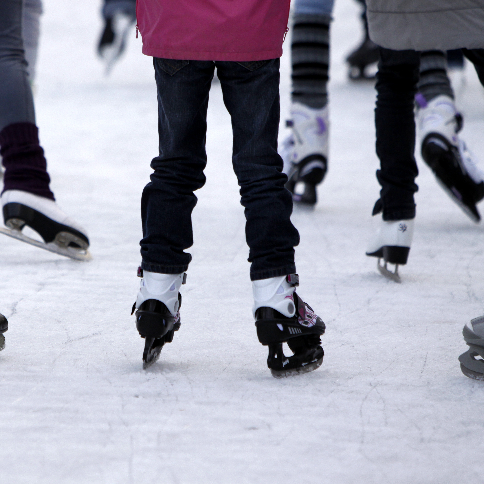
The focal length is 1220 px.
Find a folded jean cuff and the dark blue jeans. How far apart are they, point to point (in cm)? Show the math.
Folded jean cuff: at (164, 268), depth ≈ 280.0 cm
Dark blue jeans: at (191, 165), depth ≈ 280.7 cm
Gap across the image ≈ 24.6 cm
Depth gap = 280.7 − 280.0 = 0.7 cm
Straight-line distance = √(gap across the image² + depth gap²) = √(24.6² + 0.7²) = 24.6 cm
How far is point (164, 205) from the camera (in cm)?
279.9
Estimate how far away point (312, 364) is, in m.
2.810
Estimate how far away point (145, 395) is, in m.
2.669
